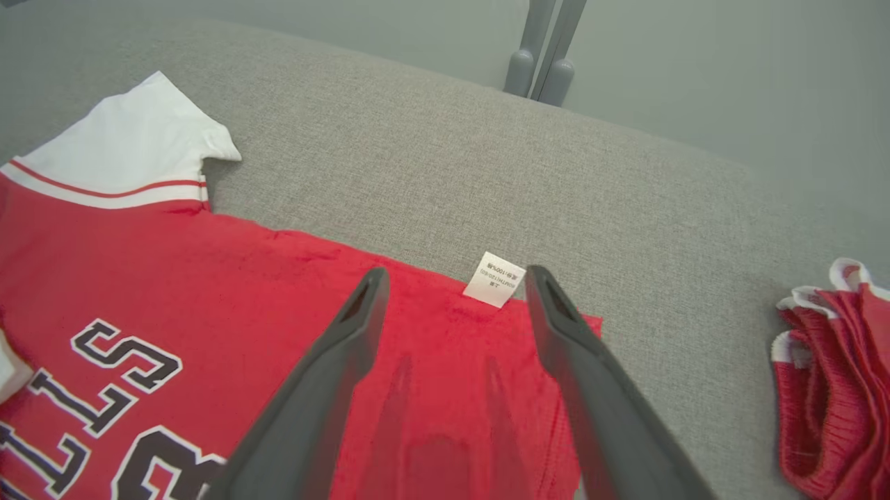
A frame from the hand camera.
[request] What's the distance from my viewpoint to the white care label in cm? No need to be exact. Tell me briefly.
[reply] The camera is separated from the white care label by 20 centimeters.
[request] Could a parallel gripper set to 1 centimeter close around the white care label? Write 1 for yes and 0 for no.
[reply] 0
